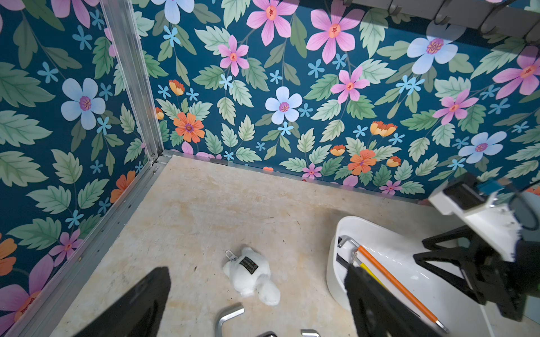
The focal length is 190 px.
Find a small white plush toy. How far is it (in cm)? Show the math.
Position in the image: (246, 269)
Edges: (232, 285), (270, 270)
Size in pixels = √((270 − 232)² + (285 − 270)²) = 41 px
True size ≈ 6.6 cm
Distance from the camera = focal length × true size / size in pixels = 190 × 6.6 / 41 = 30.6 cm
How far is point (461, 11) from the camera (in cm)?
28.3
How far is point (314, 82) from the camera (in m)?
0.420
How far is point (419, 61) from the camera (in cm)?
37.3
